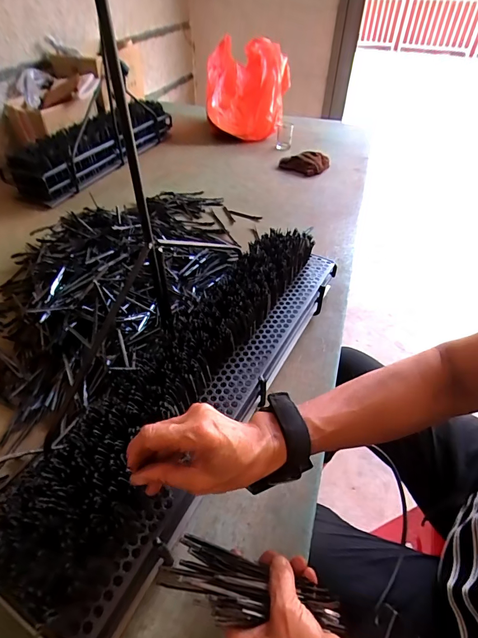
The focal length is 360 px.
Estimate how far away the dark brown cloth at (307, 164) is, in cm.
108.7
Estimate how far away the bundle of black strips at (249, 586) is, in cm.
30.4
